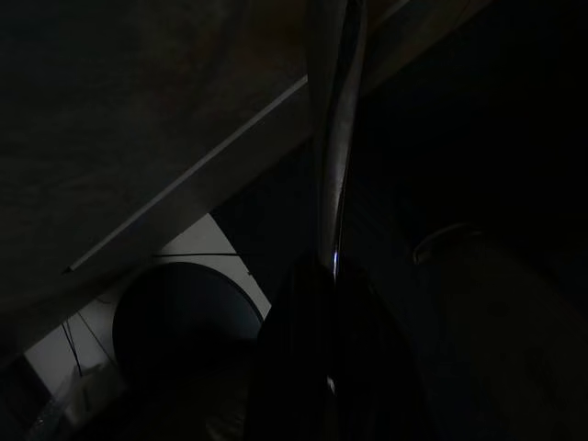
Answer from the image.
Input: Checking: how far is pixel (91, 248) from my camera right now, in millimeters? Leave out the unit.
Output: 348
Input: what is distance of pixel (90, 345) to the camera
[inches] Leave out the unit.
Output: 30.6
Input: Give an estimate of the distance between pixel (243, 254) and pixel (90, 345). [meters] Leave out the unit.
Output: 0.404
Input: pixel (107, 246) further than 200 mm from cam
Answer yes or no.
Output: yes
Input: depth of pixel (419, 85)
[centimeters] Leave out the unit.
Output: 57.6
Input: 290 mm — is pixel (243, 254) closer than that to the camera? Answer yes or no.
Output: no
